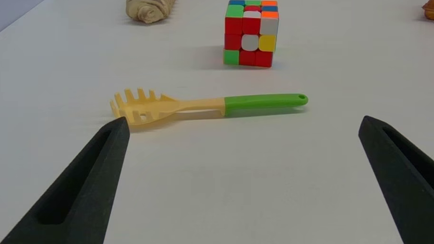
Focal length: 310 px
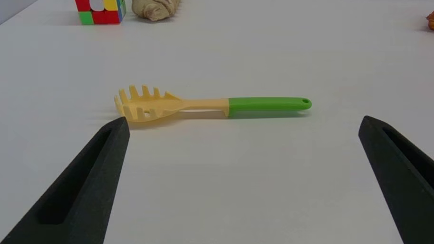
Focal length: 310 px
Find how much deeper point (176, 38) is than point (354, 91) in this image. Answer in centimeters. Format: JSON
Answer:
{"value_cm": 10.1}
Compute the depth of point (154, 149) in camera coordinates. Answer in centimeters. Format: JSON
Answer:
{"value_cm": 24.9}
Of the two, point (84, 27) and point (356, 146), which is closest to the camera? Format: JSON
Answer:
{"value": "point (356, 146)"}
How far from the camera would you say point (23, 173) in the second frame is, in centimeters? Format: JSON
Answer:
{"value_cm": 22.8}
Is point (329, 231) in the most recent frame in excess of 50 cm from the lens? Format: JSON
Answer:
{"value": false}
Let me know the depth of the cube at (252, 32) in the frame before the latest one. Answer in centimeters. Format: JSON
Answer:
{"value_cm": 33.0}
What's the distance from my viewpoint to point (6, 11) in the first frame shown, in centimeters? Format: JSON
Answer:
{"value_cm": 48.4}
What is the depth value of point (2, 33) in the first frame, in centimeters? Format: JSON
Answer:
{"value_cm": 46.1}
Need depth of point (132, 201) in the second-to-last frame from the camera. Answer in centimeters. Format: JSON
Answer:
{"value_cm": 21.1}
